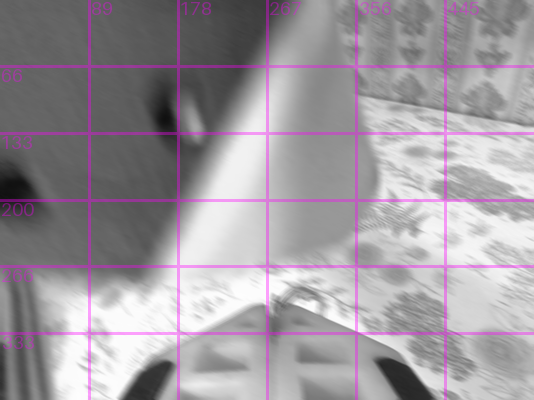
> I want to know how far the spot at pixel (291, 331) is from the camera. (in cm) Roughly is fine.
7
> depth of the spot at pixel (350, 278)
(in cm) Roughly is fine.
34
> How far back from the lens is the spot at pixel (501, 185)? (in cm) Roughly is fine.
41
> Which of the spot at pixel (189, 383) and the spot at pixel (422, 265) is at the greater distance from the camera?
spot at pixel (422, 265)
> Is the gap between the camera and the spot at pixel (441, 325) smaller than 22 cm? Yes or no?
no
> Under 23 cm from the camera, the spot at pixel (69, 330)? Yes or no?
no
